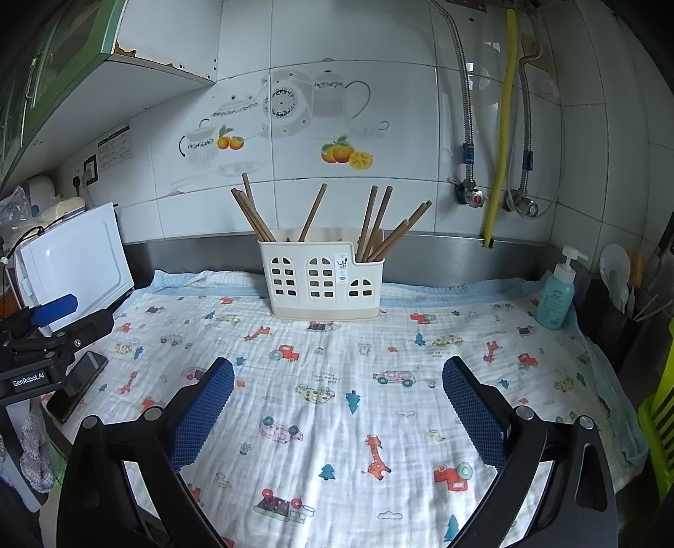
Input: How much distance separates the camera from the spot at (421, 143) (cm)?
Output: 42.6 cm
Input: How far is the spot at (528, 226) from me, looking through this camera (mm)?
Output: 468 mm
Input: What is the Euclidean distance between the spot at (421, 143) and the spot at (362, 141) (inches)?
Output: 4.5 in
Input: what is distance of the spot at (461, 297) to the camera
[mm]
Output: 491 mm
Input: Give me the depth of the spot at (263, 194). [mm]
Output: 501 mm
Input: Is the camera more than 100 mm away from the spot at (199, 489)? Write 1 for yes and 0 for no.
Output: 1
